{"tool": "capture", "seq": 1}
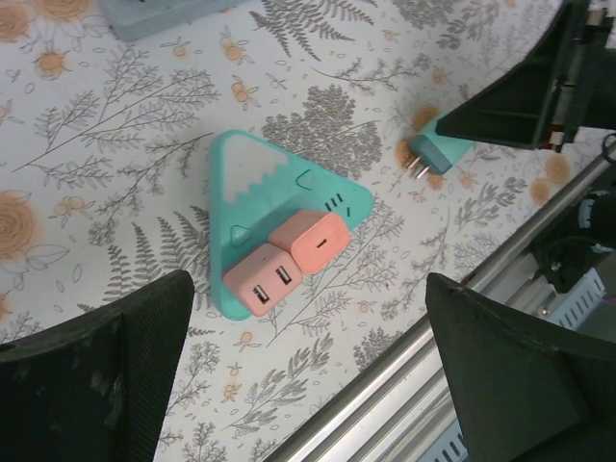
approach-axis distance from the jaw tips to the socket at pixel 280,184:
12.2 centimetres
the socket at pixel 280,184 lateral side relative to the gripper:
left
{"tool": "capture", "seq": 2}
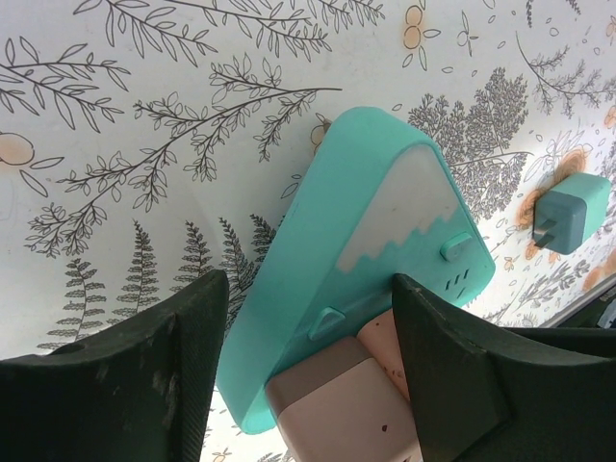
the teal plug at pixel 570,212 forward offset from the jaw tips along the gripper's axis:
8.9 centimetres
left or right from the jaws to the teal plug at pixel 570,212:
right
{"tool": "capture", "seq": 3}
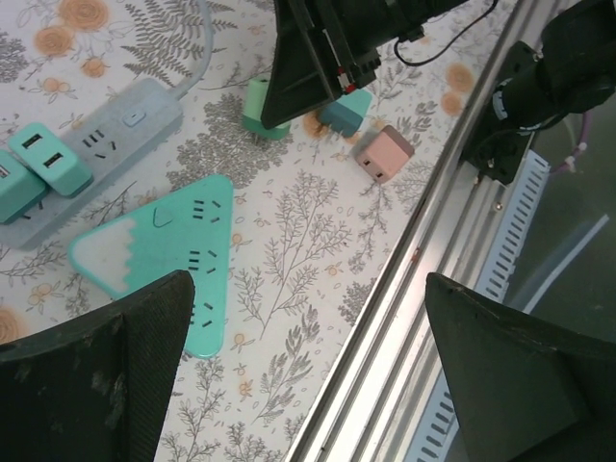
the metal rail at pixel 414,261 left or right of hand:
right
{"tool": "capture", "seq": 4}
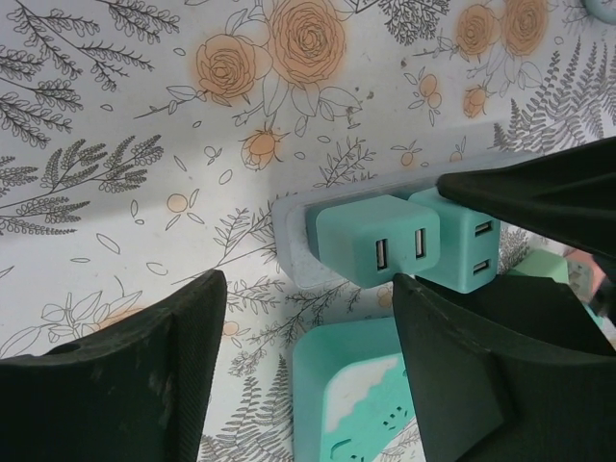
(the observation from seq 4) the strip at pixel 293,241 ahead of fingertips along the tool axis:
4.0 centimetres
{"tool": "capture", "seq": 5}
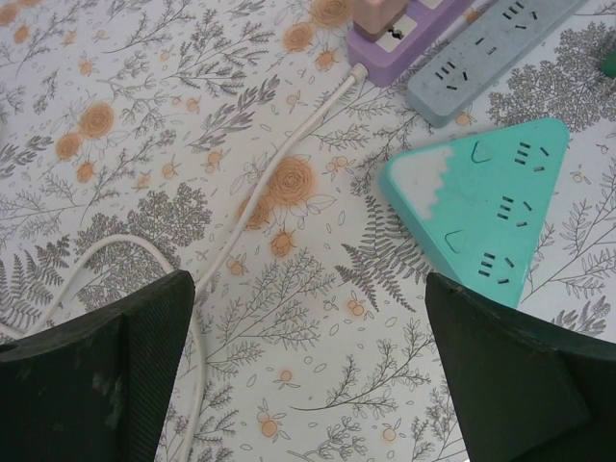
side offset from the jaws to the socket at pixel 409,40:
right 8.1 centimetres
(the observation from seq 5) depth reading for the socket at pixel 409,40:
30.2 centimetres
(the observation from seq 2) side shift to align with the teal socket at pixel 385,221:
right 2.6 centimetres
